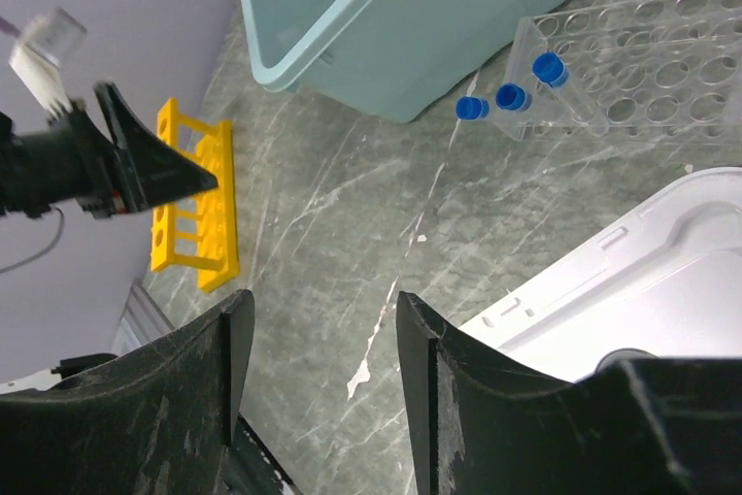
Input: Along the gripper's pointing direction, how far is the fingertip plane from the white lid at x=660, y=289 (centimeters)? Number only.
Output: 5.0
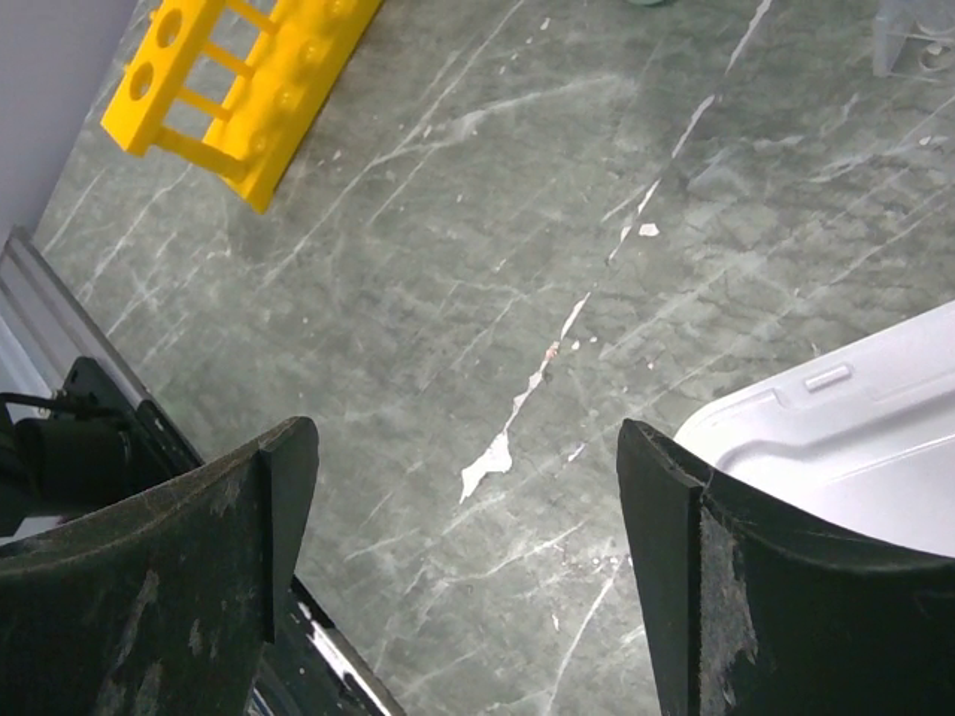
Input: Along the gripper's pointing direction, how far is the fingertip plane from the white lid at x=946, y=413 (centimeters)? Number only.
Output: 3.9
